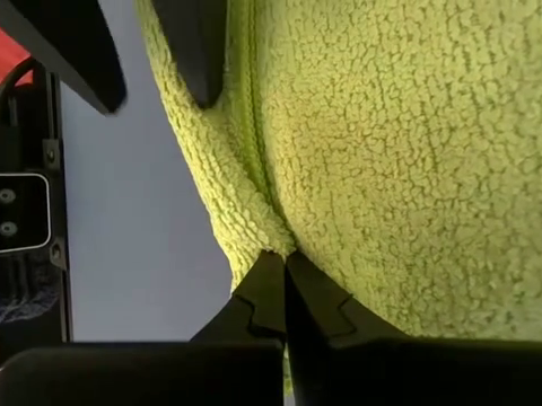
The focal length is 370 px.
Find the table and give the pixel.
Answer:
(133, 226)

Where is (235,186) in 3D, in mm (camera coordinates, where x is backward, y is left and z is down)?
(-108, 11, -5)

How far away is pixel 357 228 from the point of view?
102 millimetres

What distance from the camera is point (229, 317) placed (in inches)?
2.53

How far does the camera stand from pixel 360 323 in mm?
65

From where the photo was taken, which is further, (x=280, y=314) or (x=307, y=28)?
(x=307, y=28)

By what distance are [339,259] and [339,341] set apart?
47 millimetres

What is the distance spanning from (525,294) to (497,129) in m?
0.037

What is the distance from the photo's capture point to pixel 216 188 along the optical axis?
0.358 ft

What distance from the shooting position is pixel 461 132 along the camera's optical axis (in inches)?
3.41

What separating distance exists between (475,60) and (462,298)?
0.055 meters

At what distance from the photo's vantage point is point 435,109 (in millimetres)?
88

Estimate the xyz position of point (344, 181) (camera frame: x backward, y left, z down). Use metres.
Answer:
(-0.102, -0.020, -0.006)

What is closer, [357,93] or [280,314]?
[280,314]

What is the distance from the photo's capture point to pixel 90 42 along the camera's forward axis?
0.086 metres

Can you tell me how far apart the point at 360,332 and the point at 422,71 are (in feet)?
0.205

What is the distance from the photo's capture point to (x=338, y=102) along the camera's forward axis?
100mm
